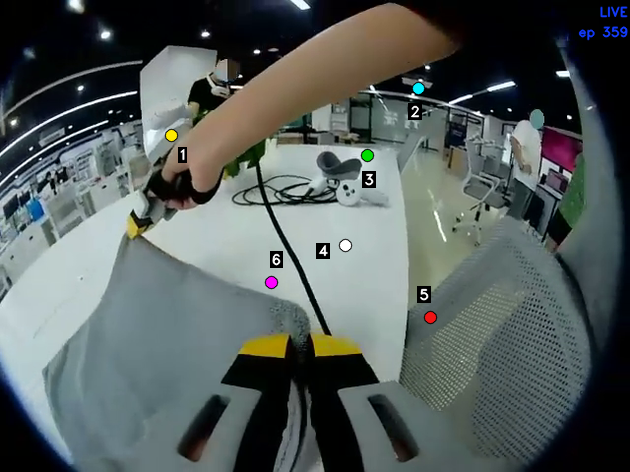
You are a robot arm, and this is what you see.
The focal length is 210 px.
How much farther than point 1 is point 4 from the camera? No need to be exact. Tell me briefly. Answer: Approximately 200 millimeters.
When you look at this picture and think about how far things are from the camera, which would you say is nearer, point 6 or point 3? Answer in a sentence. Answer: Point 6 is closer.
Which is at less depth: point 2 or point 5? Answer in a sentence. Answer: Point 5 is closest.
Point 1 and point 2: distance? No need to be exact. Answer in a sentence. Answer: I get 6681 millimeters.
